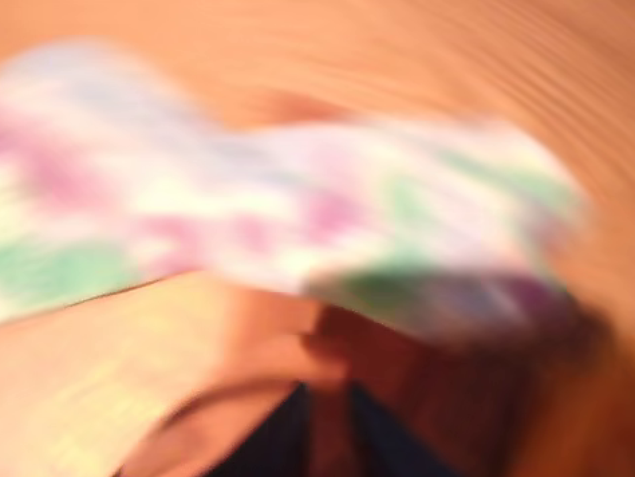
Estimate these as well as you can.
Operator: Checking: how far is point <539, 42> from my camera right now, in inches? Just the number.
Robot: 9.2
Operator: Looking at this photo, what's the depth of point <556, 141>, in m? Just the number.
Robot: 0.224
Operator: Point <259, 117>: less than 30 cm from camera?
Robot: Yes.
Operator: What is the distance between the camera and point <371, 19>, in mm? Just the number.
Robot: 233
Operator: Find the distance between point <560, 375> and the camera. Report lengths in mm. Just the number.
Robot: 201
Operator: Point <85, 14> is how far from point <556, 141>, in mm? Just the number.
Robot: 178
